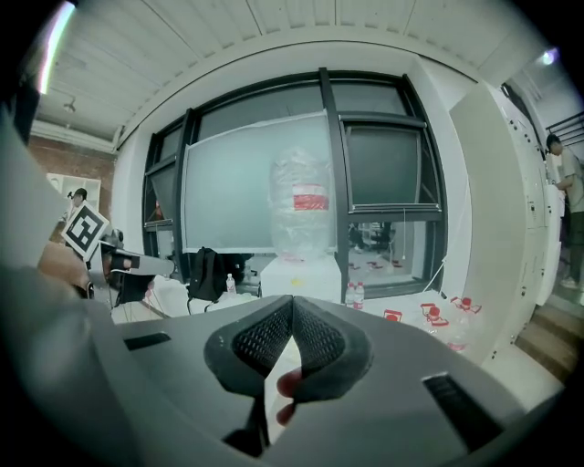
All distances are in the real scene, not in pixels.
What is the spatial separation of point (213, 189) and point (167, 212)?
82.8 cm

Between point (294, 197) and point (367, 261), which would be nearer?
point (294, 197)

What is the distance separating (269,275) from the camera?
19.61 inches

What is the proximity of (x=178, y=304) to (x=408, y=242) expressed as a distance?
2.263m

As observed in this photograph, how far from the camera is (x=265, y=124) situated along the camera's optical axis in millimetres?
1139

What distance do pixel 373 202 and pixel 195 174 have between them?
6.031 feet

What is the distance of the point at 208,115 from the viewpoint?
134.3 cm

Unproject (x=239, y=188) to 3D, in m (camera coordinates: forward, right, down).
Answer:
(1.211, -0.506, -0.379)

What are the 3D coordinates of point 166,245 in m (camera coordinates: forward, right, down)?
(1.538, -1.799, 0.237)

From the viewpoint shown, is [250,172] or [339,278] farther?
[250,172]

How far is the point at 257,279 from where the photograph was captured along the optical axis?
1316mm

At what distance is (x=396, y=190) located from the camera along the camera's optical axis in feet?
3.338

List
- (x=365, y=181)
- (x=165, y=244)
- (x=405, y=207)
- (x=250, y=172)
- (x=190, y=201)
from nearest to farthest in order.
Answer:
(x=405, y=207) < (x=365, y=181) < (x=250, y=172) < (x=190, y=201) < (x=165, y=244)

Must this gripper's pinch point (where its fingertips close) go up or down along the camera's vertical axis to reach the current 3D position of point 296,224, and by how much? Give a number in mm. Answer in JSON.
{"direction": "up", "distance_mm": 69}

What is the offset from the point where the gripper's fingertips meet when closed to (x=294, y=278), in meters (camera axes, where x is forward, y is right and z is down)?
(0.372, 0.008, 0.125)

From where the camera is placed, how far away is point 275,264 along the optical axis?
591mm

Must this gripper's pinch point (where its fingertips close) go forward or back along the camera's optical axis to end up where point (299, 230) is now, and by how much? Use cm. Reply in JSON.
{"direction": "forward", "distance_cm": 39.5}

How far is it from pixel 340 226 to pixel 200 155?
168.0 cm

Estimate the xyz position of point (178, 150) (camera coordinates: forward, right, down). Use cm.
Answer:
(125.6, -140.6, -95.2)

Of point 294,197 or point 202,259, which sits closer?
point 294,197

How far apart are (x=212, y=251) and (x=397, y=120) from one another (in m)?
2.015

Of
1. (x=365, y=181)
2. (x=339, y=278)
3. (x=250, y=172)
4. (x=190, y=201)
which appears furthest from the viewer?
(x=190, y=201)

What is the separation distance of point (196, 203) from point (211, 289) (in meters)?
0.922

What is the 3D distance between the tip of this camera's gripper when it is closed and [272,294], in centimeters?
44.2

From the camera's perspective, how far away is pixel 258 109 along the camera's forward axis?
1204mm

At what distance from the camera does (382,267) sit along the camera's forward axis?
111.2 cm

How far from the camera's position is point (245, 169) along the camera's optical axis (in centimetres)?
119.0
